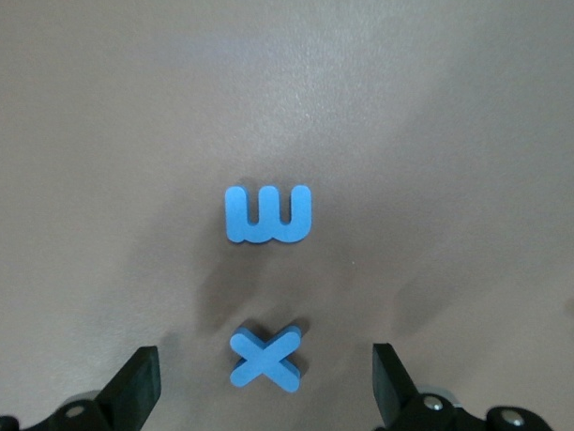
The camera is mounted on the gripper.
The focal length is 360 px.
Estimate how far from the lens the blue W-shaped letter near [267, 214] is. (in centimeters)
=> 15 cm.
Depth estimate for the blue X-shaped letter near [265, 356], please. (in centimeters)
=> 16 cm.
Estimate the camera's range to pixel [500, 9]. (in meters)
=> 0.14 m.
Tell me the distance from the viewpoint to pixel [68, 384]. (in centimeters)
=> 17 cm.
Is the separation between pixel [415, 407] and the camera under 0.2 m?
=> Yes.
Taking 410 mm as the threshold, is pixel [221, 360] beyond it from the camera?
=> No.
